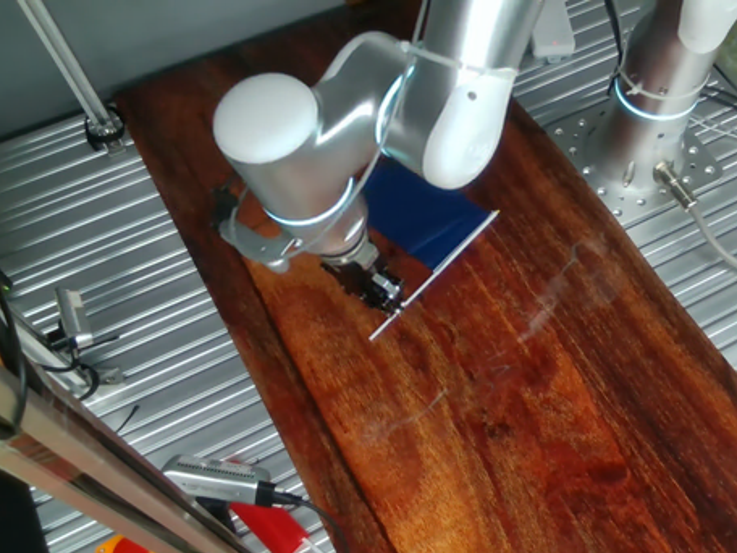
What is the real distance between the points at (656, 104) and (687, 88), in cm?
4.7
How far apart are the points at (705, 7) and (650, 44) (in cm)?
11.1
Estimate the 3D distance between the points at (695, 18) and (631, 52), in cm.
14.1
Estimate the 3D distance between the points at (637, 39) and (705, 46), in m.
0.09
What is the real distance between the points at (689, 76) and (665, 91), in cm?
3.8
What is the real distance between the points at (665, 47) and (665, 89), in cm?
7.0
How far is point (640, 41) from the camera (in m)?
1.00
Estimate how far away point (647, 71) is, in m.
1.02
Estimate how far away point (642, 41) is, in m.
1.00
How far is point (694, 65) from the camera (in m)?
0.99
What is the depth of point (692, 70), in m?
1.00
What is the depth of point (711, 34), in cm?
94.1
